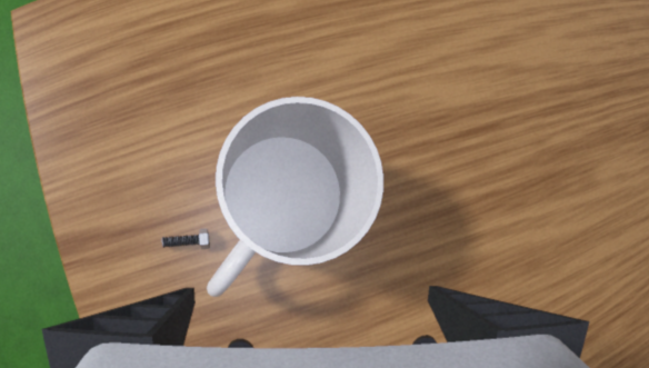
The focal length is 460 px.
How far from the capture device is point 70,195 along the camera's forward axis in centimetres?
29.9

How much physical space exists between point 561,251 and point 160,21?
38.3 centimetres

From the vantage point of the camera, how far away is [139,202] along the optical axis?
308mm

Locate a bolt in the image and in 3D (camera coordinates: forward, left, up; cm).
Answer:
(188, 240), at (30.4, 9.2, -3.8)

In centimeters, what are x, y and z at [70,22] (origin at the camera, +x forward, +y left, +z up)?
(31.1, 19.5, 13.0)

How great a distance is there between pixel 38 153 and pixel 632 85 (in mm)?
558

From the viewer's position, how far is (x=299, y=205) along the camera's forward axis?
1.071 feet

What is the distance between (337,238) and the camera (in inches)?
10.85

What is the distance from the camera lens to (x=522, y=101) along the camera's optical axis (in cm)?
37.9

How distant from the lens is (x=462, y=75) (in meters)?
0.369

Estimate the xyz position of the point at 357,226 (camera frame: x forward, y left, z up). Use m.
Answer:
(0.256, -0.018, -0.023)

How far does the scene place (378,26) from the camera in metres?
0.359

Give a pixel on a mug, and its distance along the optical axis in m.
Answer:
(296, 185), 0.327 m

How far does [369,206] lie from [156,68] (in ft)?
0.625

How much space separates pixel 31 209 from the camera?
3.186 feet
